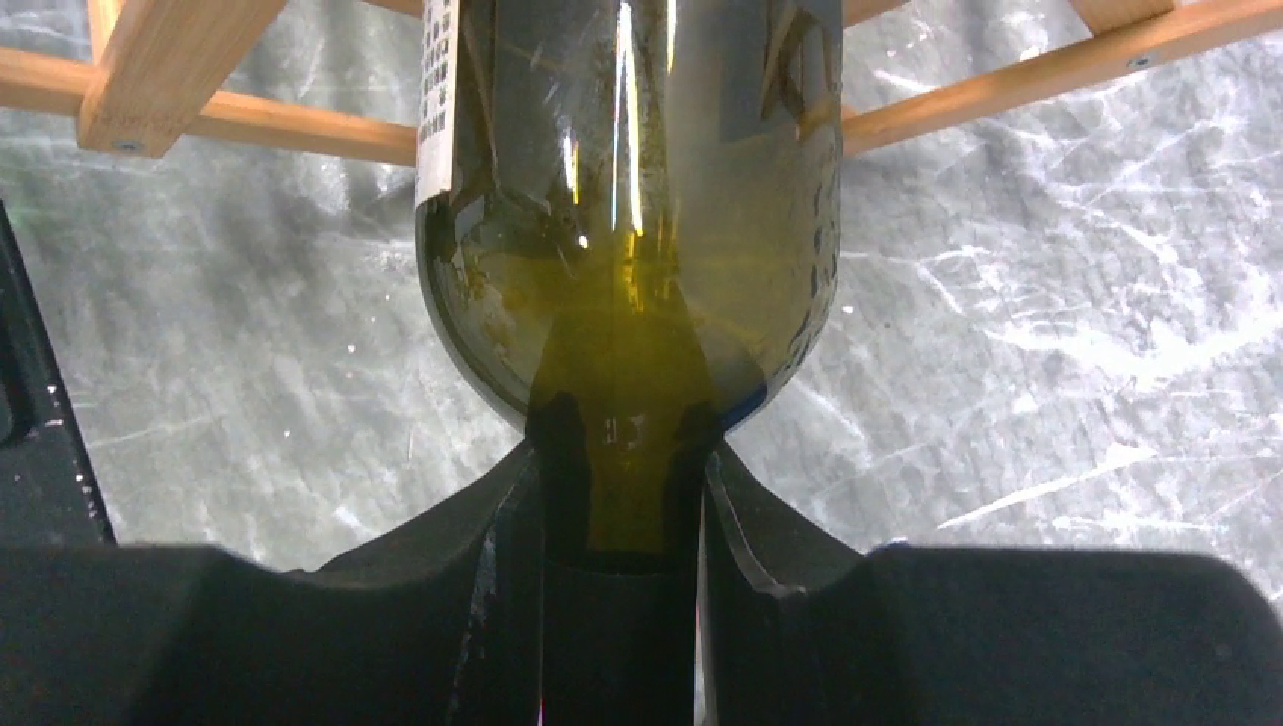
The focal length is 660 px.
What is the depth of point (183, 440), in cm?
27.1
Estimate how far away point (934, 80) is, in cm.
28.1
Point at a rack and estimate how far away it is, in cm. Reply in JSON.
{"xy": [139, 97], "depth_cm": 17.1}
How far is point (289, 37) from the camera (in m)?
0.272
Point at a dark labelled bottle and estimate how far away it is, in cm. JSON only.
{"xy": [630, 223], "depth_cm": 9.2}
